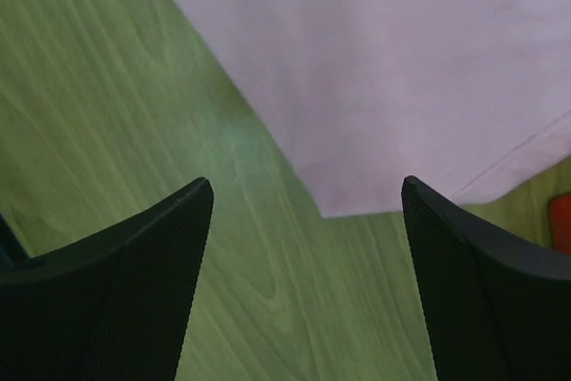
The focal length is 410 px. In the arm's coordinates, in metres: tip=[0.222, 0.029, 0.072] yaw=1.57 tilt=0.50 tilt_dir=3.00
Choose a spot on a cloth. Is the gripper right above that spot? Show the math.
Cloth: pixel (447, 32)
Spot straight below the gripper: (298, 124)
Gap right in the picture ≈ 0.072 m
Gap up in the picture ≈ 0.045 m
Picture right, in the arm's axes = (cos(yaw), sin(yaw)) = (cos(1.57), sin(1.57)) = (0.001, 1.000)
Picture up, in the arm's axes = (-sin(yaw), cos(yaw)) = (-1.000, 0.001)
Move = gap right × picture right + gap up × picture up = 0.072 × (0.001, 1.000) + 0.045 × (-1.000, 0.001) = (-0.045, 0.072) m
Target = tip + move = (0.222, 0.029) + (-0.045, 0.072) = (0.177, 0.101) m
Length of the move = √((-0.045)² + 0.072²) = 0.085 m
Lined up (within 0.02 m)? 0.085 ≥ 0.02, so no
